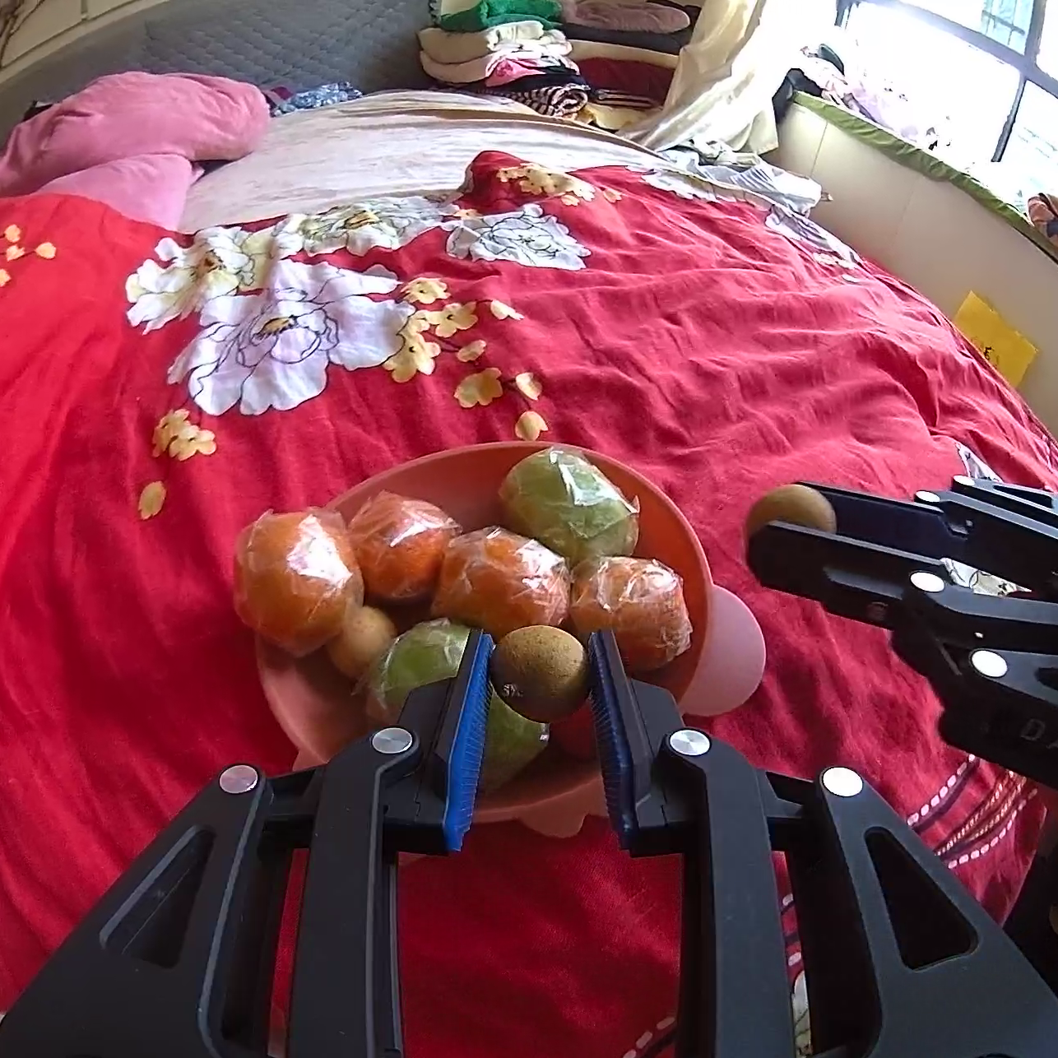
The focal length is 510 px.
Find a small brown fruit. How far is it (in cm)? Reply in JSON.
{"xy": [540, 666], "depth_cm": 10.9}
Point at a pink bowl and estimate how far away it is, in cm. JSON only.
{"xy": [316, 707], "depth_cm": 14.1}
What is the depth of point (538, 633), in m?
0.115
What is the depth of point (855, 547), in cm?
10.5
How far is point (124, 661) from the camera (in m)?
0.137
